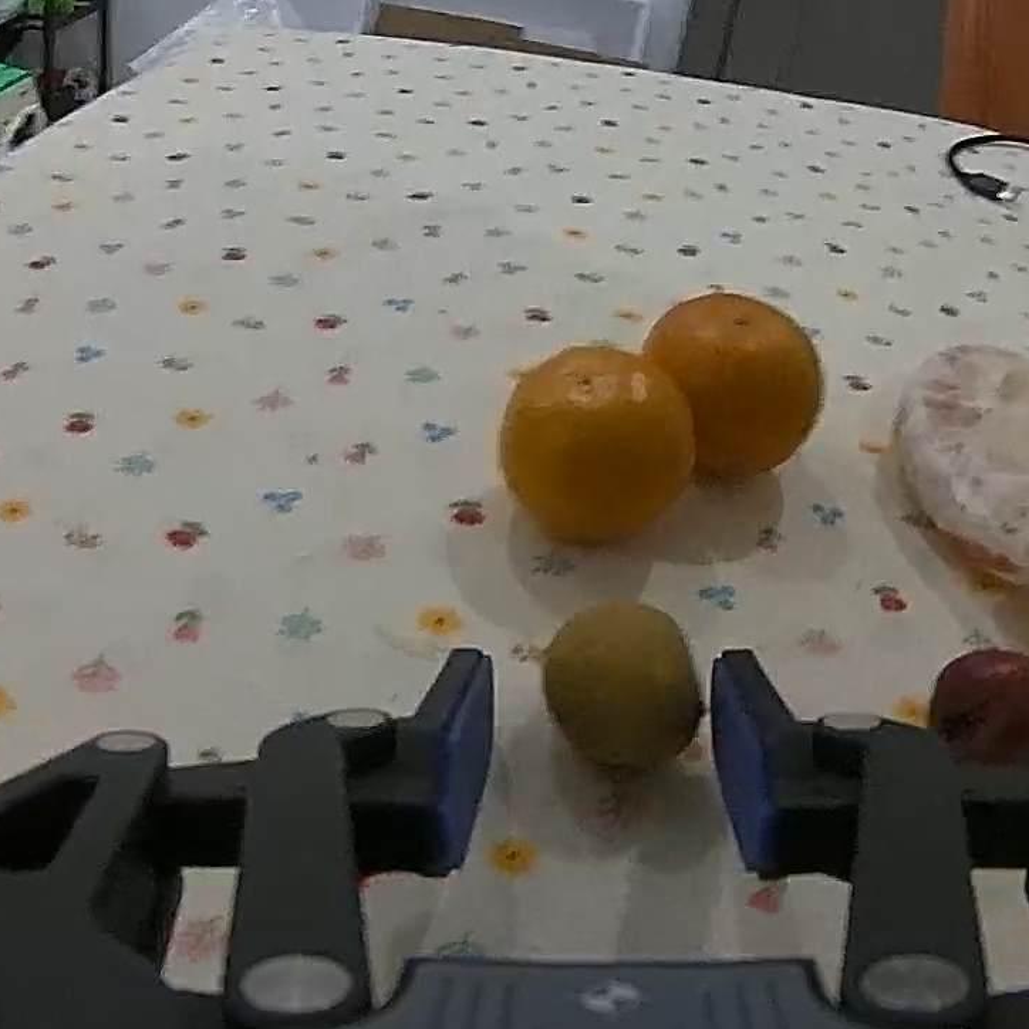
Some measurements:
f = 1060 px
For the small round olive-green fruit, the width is 24 mm.
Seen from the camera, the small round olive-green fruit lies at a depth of 157 mm.
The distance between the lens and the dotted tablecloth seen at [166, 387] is 229 mm.
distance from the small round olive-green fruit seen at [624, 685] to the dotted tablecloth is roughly 136 mm
